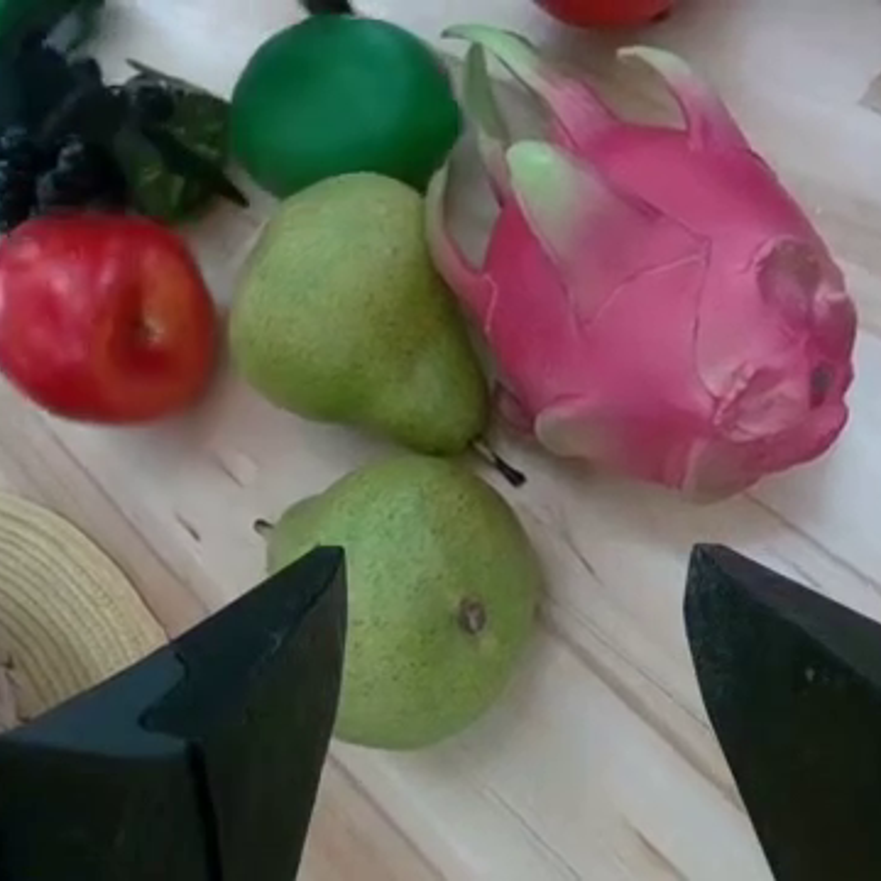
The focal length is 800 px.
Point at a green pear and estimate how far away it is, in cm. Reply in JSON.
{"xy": [402, 595], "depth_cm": 19.8}
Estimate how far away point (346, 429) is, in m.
0.296
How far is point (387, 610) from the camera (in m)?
0.197
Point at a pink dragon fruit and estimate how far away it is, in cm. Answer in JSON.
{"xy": [659, 272], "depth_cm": 17.7}
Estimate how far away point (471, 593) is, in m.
0.208
